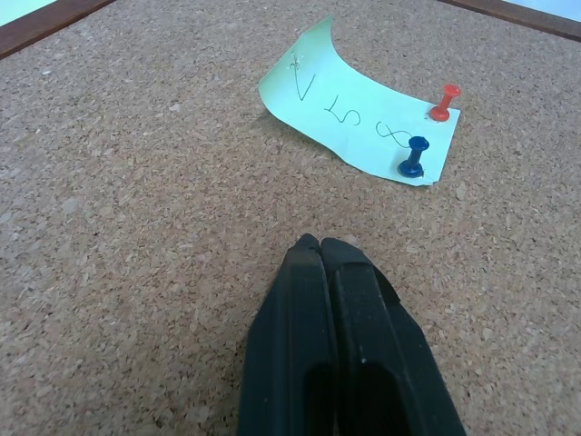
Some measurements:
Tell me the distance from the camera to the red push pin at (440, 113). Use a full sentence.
The red push pin at (440, 113) sits 14.6 centimetres from the camera.
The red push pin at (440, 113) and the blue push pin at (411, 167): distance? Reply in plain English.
Straight-line distance, the red push pin at (440, 113) to the blue push pin at (411, 167): 3.7 centimetres.
